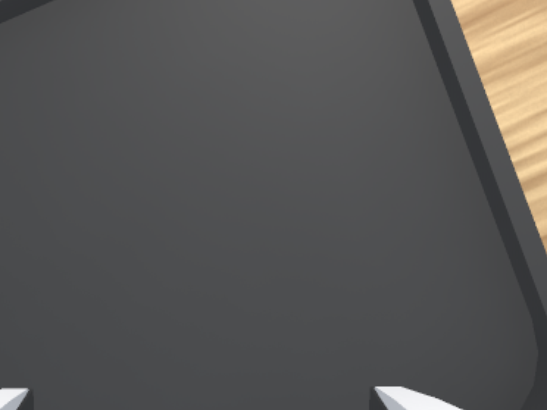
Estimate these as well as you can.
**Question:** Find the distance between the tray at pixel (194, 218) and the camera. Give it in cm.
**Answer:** 21.7 cm.

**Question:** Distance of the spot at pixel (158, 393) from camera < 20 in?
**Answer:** Yep.

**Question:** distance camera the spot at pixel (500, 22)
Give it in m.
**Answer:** 0.216 m.

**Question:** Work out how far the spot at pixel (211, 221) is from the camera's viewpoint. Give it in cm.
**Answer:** 21.7 cm.

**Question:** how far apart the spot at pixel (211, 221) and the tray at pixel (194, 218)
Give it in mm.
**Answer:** 6 mm.

